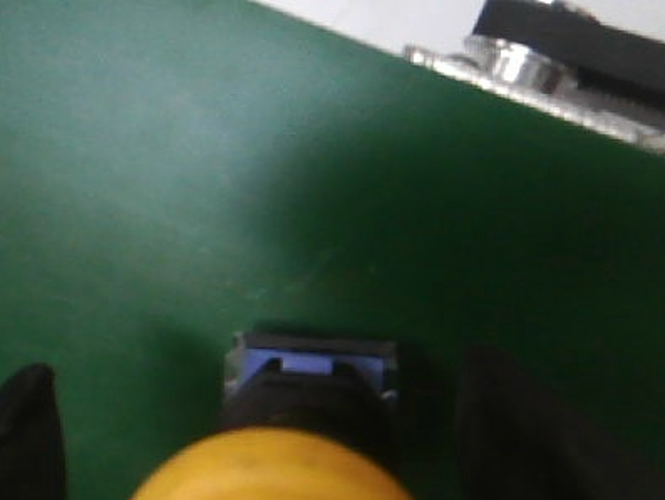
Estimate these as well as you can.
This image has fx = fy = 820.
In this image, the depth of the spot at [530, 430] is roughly 9 cm.
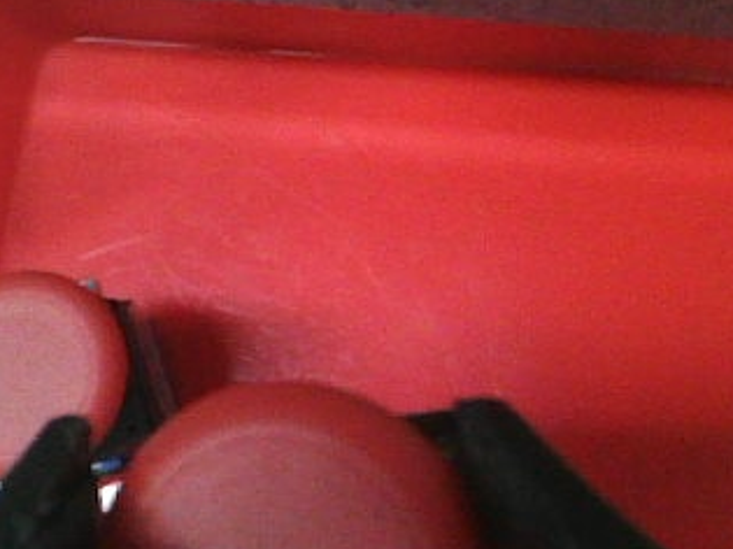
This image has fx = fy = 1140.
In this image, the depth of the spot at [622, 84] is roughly 29 cm.
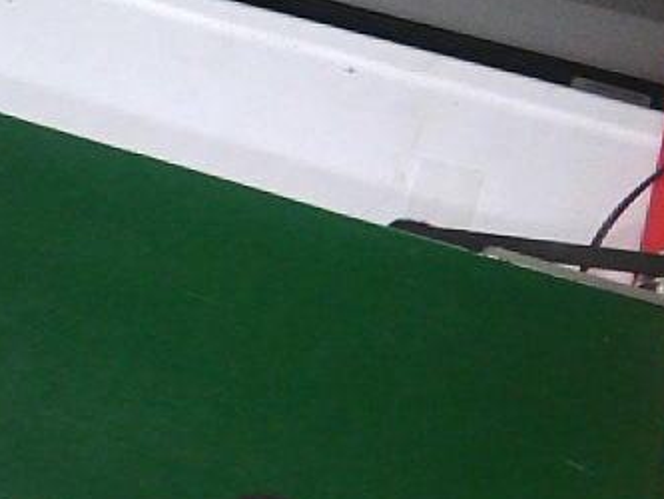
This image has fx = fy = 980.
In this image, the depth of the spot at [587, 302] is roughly 35 cm.
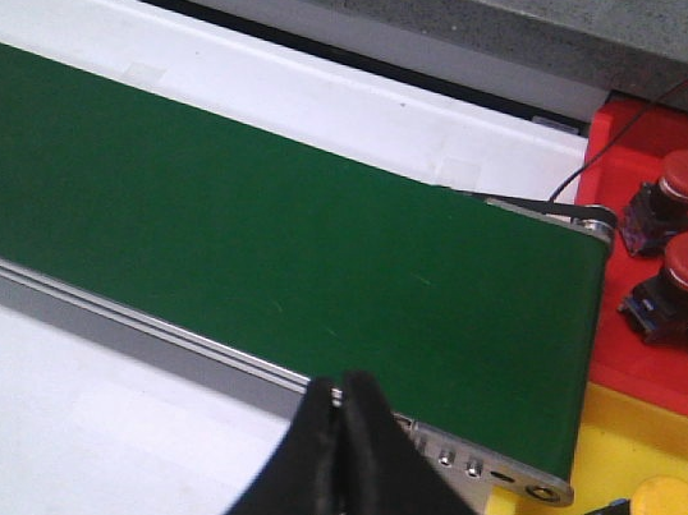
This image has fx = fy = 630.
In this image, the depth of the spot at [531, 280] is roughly 36 cm.
